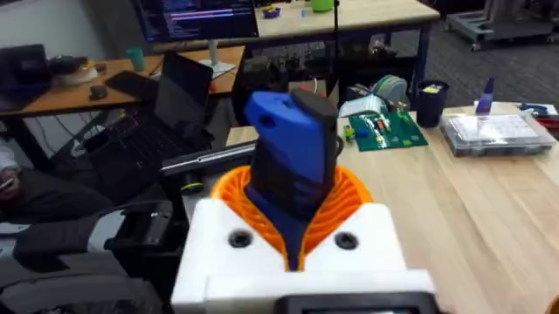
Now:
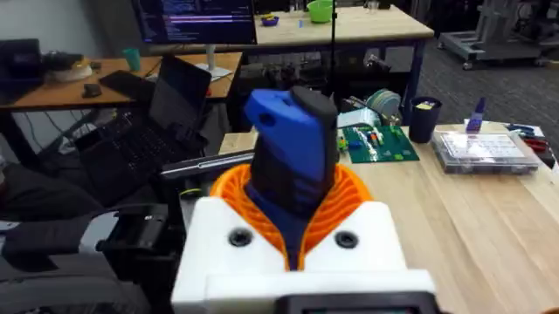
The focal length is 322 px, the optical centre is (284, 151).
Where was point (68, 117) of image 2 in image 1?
[78, 120]
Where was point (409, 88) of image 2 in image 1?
[416, 73]
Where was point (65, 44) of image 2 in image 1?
[70, 48]
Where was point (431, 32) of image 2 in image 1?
[437, 14]
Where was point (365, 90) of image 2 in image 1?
[371, 77]
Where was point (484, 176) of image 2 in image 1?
[496, 158]
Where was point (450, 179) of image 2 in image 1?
[460, 162]
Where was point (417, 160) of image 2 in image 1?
[426, 144]
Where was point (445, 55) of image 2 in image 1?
[452, 37]
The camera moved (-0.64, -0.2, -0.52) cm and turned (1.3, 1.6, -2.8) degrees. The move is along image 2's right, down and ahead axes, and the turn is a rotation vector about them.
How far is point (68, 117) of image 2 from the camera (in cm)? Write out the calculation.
In image 1: (78, 120)
Lens distortion: small
With the camera's turn undone = (78, 120) rotated by (-1.3, -1.6, 2.8) degrees = (67, 116)
Parallax in x = 67 - 68 = -1 px, too small to triangulate
Depth by eye ≈ 288.8 cm
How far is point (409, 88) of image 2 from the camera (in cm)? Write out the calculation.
In image 1: (416, 73)
Lens distortion: small
With the camera's turn undone = (416, 73) rotated by (-1.3, -1.6, 2.8) degrees = (408, 88)
Parallax in x = 408 - 409 = -1 px, too small to triangulate
Depth by eye ≈ 245.2 cm
